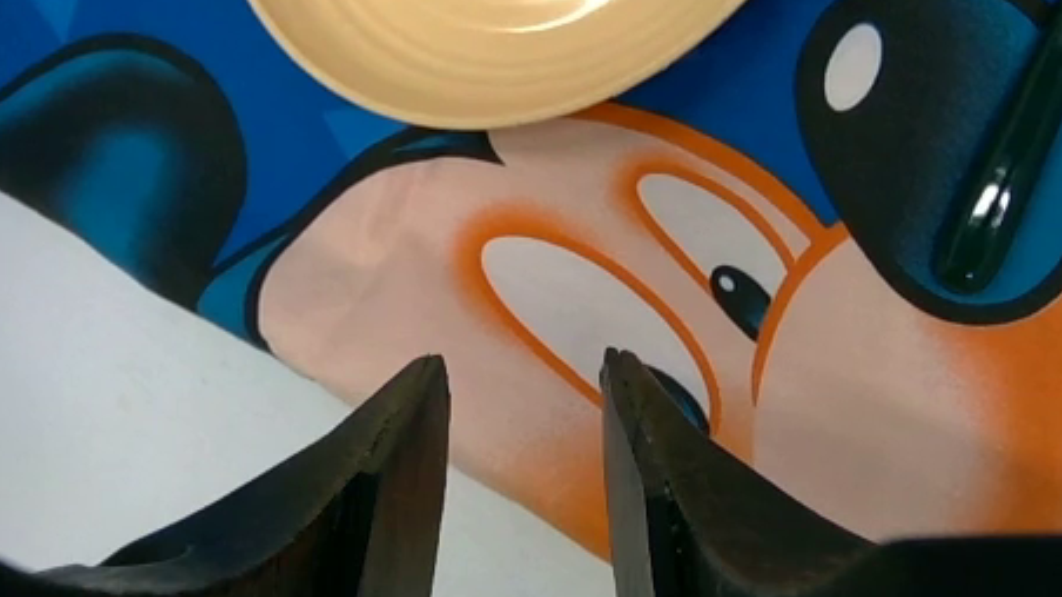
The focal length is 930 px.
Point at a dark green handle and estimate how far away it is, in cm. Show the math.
Pixel: (1004, 175)
Edge pixels: (1005, 102), (1057, 124)
Apparent size = sqrt((1057 - 1005)^2 + (124 - 102)^2) = 56 px
Real size: about 1.2 cm
Distance = focal length * real size / apparent size = 930 * 1.2 / 56 = 19.9 cm
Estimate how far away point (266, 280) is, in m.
0.293
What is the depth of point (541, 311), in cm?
26.5
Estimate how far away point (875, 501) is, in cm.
23.1
